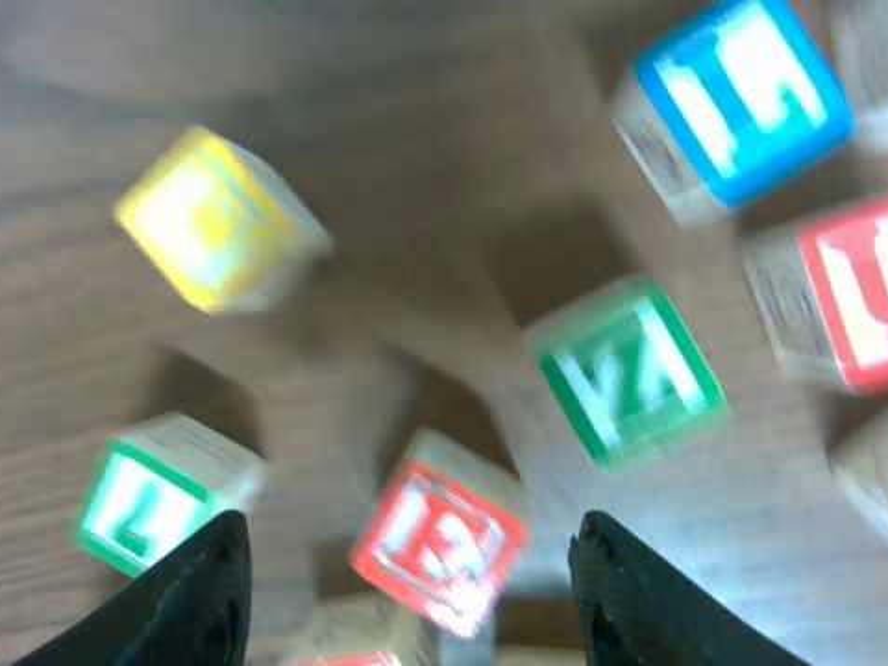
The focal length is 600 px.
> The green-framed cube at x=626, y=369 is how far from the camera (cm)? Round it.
12
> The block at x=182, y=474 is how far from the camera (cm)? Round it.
14
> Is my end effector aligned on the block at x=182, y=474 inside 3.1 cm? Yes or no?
no
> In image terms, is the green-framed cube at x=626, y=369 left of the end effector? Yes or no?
no
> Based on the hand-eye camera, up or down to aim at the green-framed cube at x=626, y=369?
up
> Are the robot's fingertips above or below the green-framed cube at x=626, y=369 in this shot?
below
